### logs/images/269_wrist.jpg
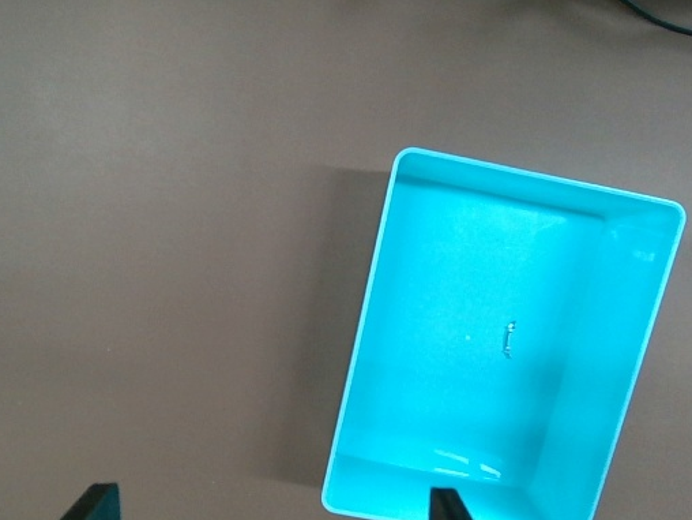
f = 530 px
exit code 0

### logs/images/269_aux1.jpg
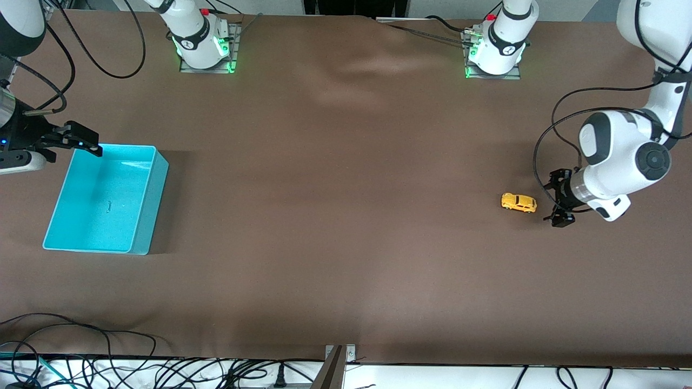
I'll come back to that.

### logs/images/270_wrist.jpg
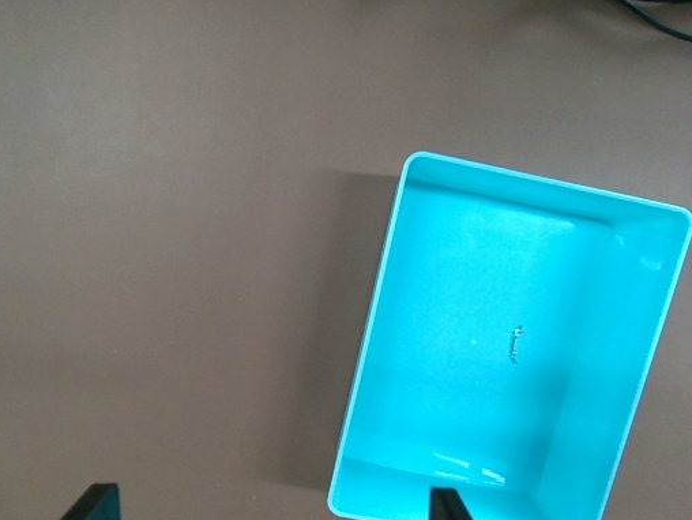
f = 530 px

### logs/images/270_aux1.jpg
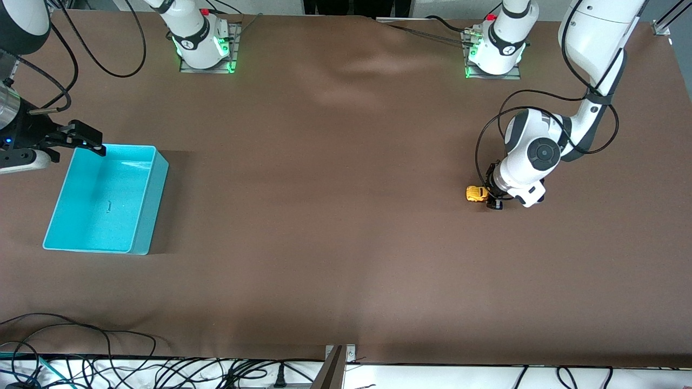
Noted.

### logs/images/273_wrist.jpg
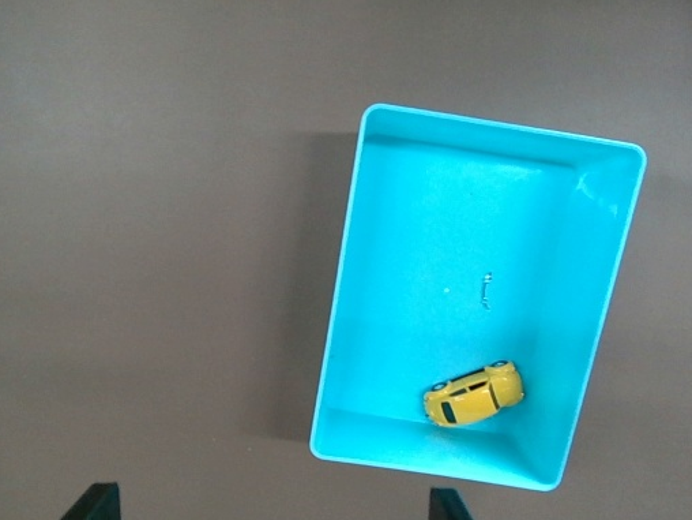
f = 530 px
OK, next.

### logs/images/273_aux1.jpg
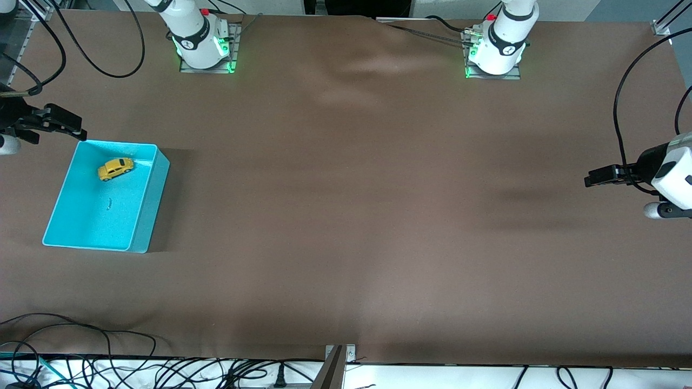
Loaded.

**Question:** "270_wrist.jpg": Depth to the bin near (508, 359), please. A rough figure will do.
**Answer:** around 55 cm

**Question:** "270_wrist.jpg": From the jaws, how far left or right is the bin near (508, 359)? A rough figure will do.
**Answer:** 22 cm to the right

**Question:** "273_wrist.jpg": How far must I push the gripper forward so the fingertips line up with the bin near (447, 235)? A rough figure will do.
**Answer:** around 40 cm

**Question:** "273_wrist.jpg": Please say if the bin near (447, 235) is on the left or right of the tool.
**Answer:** right

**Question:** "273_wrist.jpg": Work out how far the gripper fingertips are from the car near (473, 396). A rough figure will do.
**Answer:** around 43 cm

